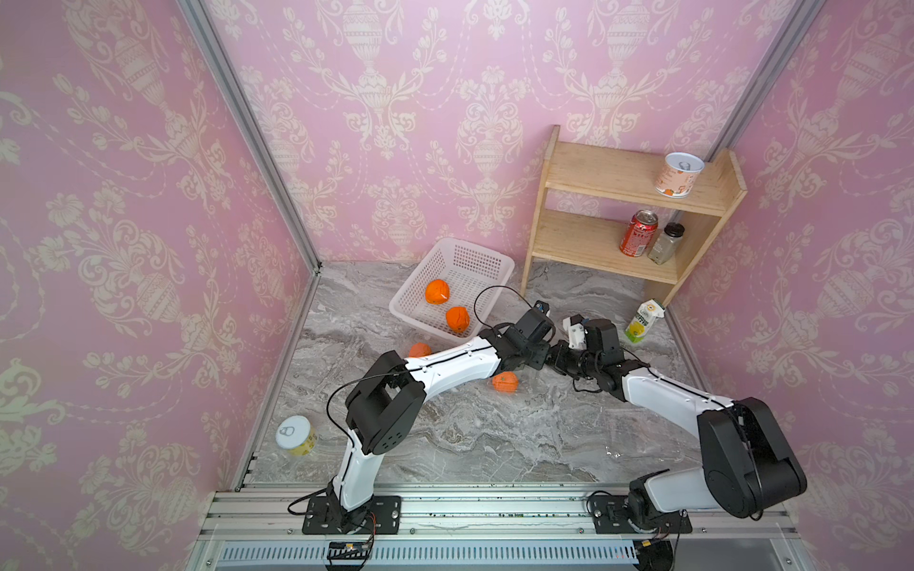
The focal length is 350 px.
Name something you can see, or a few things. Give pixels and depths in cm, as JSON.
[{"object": "wooden shelf", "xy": [587, 241], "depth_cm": 99.4}, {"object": "green white juice carton", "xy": [636, 331], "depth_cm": 98.9}, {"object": "red soda can", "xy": [636, 240], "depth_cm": 89.8}, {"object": "white plastic basket", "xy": [474, 274], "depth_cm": 118.6}, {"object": "glass spice jar", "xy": [664, 248], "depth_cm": 89.0}, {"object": "aluminium frame rail", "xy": [446, 526], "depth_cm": 74.5}]
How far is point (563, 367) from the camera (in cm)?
81.0
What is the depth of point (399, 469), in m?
0.817
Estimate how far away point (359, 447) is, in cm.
53.6
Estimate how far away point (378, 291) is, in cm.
115.3
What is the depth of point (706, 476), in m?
0.474
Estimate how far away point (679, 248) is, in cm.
90.4
